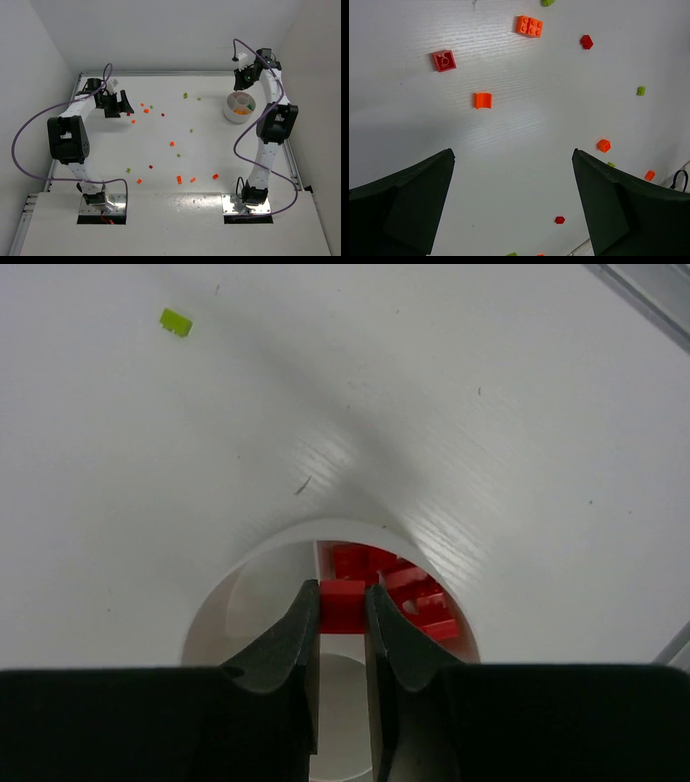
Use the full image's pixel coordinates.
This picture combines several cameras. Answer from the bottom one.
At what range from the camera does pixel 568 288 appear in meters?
0.26

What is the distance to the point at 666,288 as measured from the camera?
255mm

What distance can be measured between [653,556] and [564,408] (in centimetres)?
11.8

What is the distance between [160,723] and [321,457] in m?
0.25

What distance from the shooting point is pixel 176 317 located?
26.5 cm

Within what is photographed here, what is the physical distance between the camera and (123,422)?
28.0cm

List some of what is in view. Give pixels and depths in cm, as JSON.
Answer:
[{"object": "green lego", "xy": [177, 322], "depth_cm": 26.6}, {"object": "red lego", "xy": [342, 605], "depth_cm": 13.7}]

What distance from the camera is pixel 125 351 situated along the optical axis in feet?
0.90

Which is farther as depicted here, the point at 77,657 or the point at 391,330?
the point at 77,657

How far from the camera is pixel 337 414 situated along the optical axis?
10.79 inches

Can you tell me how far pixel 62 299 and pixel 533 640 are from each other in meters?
0.38

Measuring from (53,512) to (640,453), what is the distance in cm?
39.2

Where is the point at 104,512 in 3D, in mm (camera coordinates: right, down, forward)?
(-163, -7, 290)

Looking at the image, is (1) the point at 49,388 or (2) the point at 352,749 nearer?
(2) the point at 352,749

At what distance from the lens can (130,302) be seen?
10.56 inches

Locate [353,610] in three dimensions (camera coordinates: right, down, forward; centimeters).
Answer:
(0.3, 2.8, 13.7)

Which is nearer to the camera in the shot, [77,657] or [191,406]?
[191,406]

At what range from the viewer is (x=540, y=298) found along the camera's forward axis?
0.26 m
